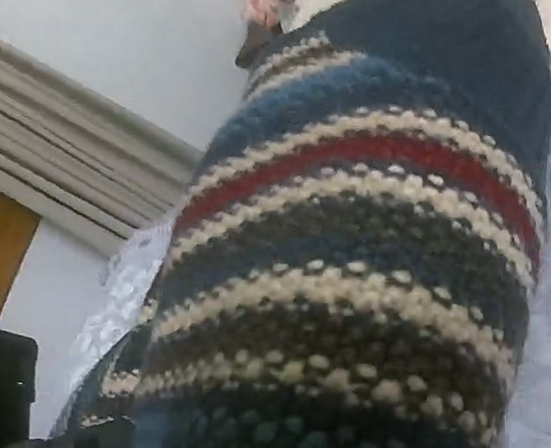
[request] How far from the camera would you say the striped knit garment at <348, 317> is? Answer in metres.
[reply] 0.083 m
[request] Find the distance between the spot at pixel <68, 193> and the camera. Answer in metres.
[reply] 1.231 m
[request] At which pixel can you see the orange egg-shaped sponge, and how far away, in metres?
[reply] I can't find the orange egg-shaped sponge in this picture.
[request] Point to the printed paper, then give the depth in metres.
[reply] I don't see the printed paper anywhere in the frame.
